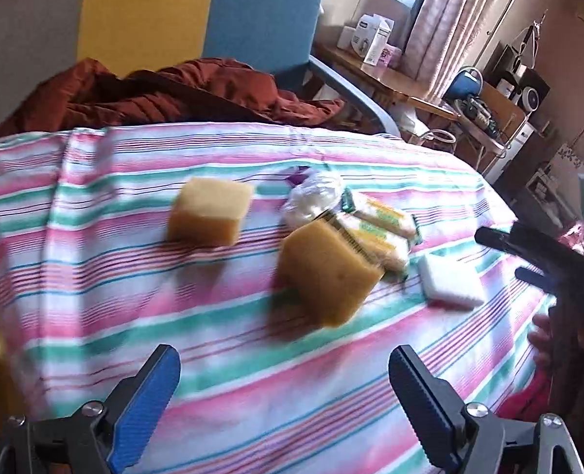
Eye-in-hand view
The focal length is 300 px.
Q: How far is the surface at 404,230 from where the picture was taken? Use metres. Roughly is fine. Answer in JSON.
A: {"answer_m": 0.35}
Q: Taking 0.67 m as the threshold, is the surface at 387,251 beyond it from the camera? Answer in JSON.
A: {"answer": false}
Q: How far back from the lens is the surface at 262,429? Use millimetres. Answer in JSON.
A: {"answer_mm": 169}
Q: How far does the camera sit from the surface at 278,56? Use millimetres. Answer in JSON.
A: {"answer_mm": 855}
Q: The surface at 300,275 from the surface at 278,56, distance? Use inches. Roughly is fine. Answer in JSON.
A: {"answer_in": 35}
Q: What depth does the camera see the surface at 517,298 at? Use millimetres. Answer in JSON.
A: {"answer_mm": 380}
